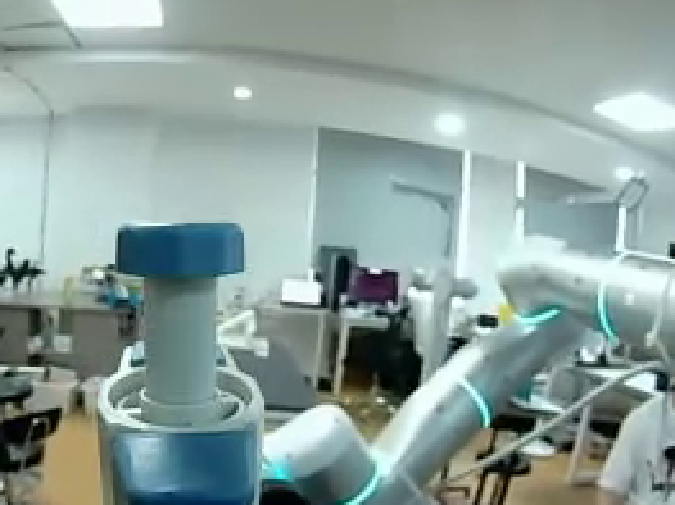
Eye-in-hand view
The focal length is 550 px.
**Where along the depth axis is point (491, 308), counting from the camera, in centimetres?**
Around 585.5 cm.

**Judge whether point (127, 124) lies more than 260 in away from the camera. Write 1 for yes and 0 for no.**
0

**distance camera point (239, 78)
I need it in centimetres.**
391.6 cm or so.

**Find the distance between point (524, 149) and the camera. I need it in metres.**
It's roughly 5.248 m from the lens.

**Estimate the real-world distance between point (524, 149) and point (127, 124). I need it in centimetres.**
Close to 386.6 cm.

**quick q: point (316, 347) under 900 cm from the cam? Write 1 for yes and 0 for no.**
1

